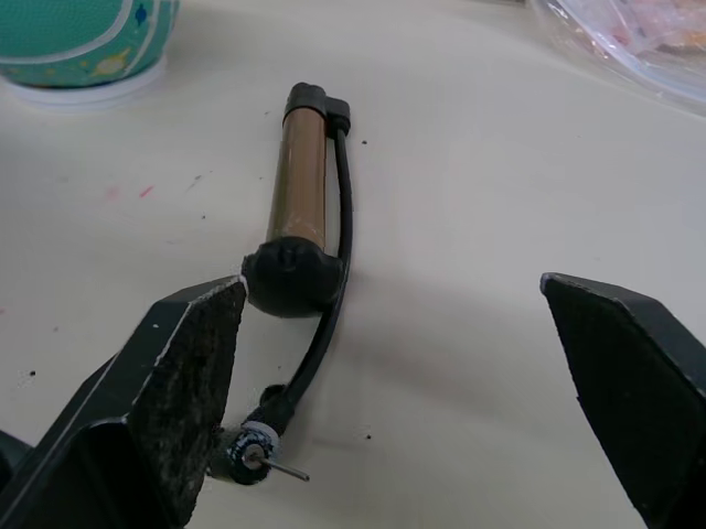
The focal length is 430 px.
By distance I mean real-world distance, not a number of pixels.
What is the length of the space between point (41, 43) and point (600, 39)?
0.50m

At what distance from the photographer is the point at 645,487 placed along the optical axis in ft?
0.22

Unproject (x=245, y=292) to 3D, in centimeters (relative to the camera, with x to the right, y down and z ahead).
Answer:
(-2.7, 0.8, 10.2)

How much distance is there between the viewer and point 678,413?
6.0 cm

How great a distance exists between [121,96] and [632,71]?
45.7cm

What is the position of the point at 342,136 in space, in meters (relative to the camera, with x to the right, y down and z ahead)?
(-0.010, -0.081, 0.284)

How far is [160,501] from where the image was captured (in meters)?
0.06

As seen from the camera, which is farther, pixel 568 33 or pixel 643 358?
pixel 568 33

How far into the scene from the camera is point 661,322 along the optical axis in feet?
0.22

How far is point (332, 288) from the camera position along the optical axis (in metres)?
0.18

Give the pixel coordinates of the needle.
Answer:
[289,472]

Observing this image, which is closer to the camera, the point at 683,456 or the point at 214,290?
the point at 683,456

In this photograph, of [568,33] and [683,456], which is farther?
[568,33]

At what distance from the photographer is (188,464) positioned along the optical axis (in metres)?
0.07

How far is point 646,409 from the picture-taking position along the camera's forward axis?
66 mm

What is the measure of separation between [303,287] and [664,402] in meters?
0.13

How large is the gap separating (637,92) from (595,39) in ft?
0.29

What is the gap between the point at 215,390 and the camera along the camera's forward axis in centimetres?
8.2
